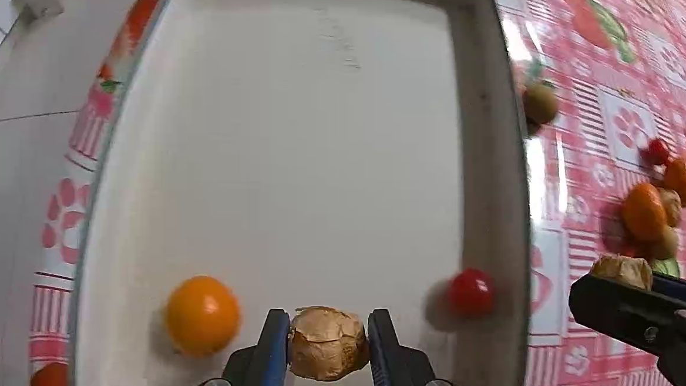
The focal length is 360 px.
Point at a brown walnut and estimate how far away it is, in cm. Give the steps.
Location: (326, 343)
Endpoints: (329, 307), (329, 382)
Size in the image = 382 - 307 = 75 px
Actual size ≈ 2.4 cm
Depth = focal length × actual size / size in the image = 360 × 2.4 / 75 = 11.5 cm
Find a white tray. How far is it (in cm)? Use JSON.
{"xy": [513, 154], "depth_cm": 17.3}
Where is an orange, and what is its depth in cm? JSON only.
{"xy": [202, 314], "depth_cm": 14.3}
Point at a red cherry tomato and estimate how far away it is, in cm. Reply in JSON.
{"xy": [470, 291], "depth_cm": 16.2}
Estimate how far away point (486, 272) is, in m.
0.18
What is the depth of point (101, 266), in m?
0.16
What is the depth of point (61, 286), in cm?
15.4
